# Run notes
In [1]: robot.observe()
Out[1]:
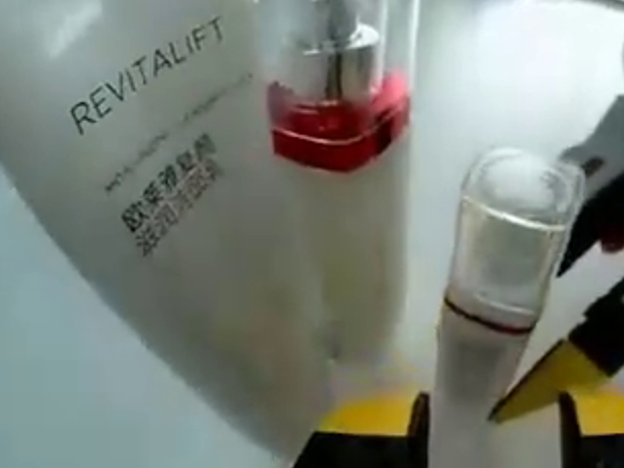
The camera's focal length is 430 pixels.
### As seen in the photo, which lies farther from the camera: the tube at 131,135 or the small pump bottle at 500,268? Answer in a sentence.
For the tube at 131,135 versus the small pump bottle at 500,268, the deeper object is the small pump bottle.

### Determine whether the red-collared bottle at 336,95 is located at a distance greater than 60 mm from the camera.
Yes

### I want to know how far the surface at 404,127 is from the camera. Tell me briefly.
The depth of the surface at 404,127 is 114 mm.

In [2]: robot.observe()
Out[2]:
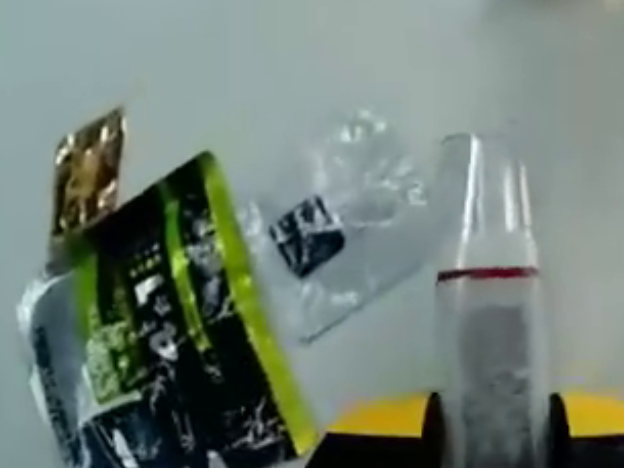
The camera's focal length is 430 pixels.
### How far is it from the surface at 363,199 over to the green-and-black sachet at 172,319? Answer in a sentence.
The distance separating the surface at 363,199 and the green-and-black sachet at 172,319 is roughly 87 mm.

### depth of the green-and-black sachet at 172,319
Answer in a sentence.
Relative to the camera, the green-and-black sachet at 172,319 sits at a depth of 161 mm.

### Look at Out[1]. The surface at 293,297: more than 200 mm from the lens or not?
No

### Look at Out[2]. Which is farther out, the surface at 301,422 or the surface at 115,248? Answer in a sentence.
Of the surface at 301,422 and the surface at 115,248, the camera is farther from the surface at 115,248.

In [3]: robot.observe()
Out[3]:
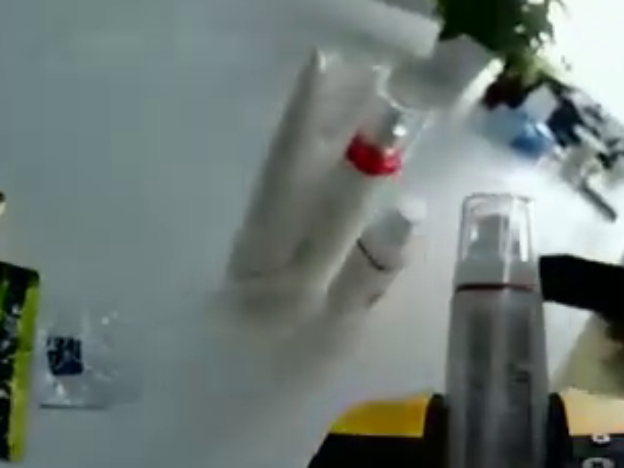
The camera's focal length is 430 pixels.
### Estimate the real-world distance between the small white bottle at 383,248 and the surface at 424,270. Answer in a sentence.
Going straight from the small white bottle at 383,248 to the surface at 424,270 covers 172 mm.

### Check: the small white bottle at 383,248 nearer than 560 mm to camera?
Yes

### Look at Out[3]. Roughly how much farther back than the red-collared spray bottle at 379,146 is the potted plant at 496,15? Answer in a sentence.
Subtracting the depth of the red-collared spray bottle at 379,146 from that of the potted plant at 496,15 gives 567 mm.

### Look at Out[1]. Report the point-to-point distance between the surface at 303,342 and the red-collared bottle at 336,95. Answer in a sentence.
The direct distance between the surface at 303,342 and the red-collared bottle at 336,95 works out to 67 mm.

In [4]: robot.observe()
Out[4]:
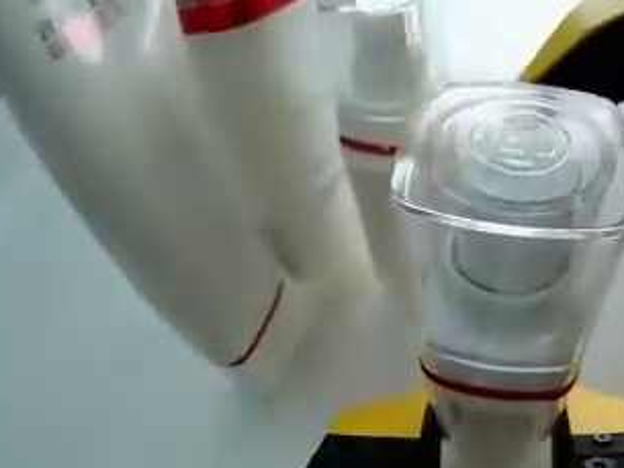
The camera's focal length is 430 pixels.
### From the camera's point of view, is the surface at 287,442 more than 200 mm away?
No

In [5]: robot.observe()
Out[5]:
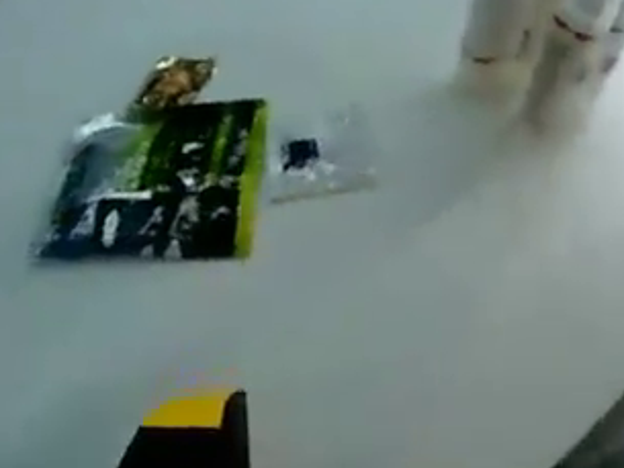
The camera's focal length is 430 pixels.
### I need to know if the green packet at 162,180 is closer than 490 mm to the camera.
Yes

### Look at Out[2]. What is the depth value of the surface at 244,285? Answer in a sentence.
By my estimate, the surface at 244,285 is 154 mm from the camera.

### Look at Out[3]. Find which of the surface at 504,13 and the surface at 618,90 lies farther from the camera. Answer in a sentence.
Of the surface at 504,13 and the surface at 618,90, the more remote from the camera is the surface at 618,90.

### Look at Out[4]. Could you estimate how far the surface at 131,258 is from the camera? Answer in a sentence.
The z-distance from the camera to the surface at 131,258 is 101 mm.

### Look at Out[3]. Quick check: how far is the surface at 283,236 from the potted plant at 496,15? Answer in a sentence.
In the real scene, the surface at 283,236 and the potted plant at 496,15 are separated by 849 mm, point to point.

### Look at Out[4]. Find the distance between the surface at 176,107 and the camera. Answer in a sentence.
The distance between the lens and the surface at 176,107 is 100 mm.

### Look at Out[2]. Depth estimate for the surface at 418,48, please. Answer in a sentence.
The estimated depth of the surface at 418,48 from the camera is 154 mm.

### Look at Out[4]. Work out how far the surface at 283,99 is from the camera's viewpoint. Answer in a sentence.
By my estimate, the surface at 283,99 is 123 mm from the camera.

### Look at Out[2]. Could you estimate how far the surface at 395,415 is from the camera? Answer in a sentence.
Seen from the camera, the surface at 395,415 lies at a depth of 95 mm.

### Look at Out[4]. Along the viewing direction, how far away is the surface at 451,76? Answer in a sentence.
Looking through the camera, the surface at 451,76 is about 294 mm away.

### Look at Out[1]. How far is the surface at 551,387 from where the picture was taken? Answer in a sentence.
From where the picture was taken, the surface at 551,387 is about 129 mm away.

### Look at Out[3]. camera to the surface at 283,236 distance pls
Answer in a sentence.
From where the picture was taken, the surface at 283,236 is about 266 mm away.

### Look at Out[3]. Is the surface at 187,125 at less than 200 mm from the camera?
No

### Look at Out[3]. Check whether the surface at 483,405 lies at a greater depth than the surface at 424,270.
No

